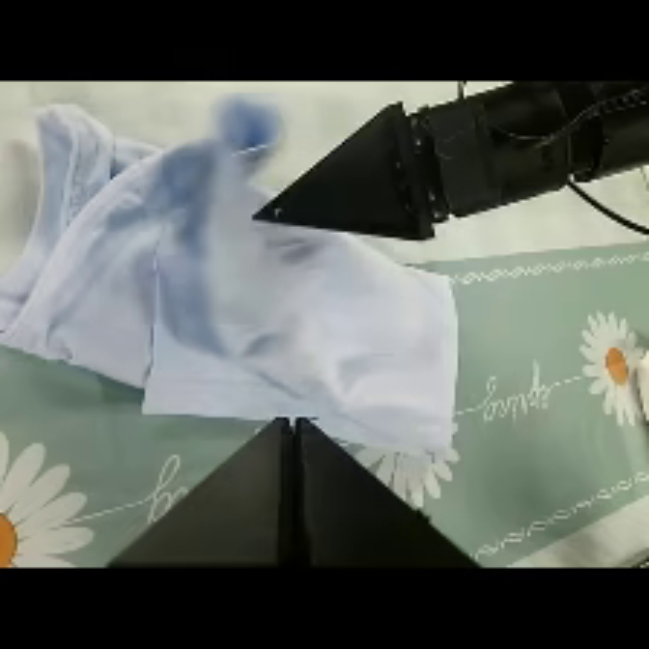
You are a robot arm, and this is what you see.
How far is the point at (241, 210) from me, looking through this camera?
around 51.6 centimeters
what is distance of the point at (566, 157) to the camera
around 35.9 centimeters
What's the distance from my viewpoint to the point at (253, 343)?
around 49.6 centimeters
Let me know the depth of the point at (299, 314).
around 52.4 centimeters
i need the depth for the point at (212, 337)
around 48.2 centimeters
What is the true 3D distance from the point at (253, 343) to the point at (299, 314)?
around 4.9 centimeters
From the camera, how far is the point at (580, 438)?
around 67.3 centimeters
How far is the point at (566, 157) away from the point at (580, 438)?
around 39.1 centimeters
